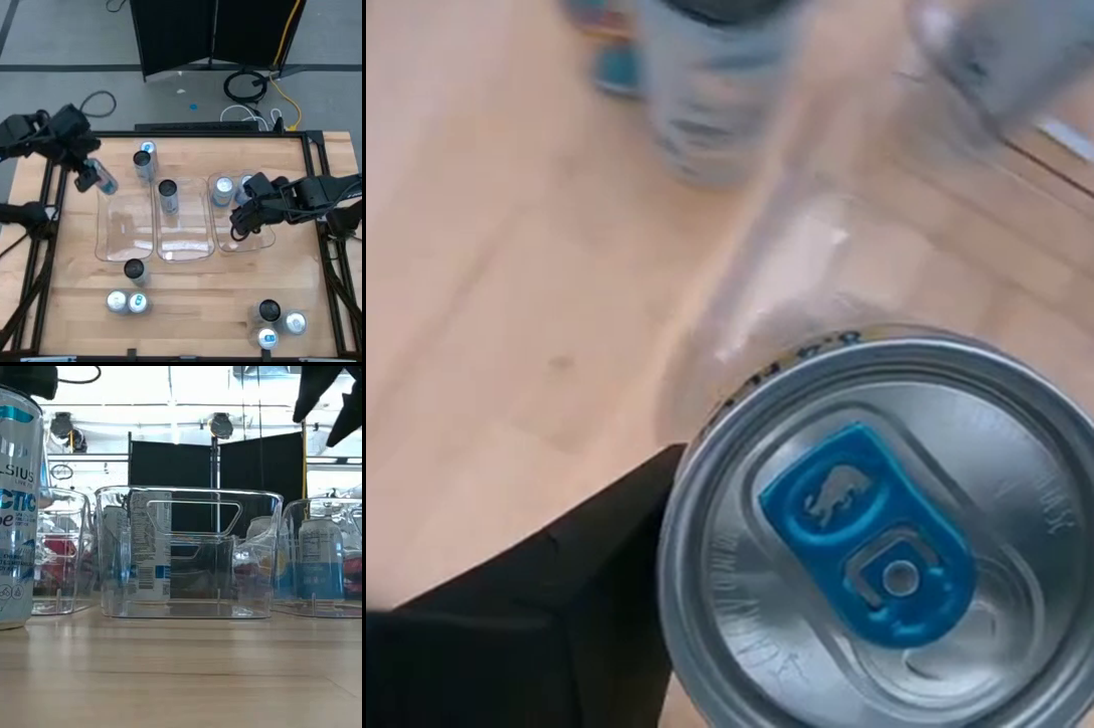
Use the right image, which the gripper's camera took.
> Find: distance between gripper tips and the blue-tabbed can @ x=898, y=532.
About 3.1 centimeters straight-line.
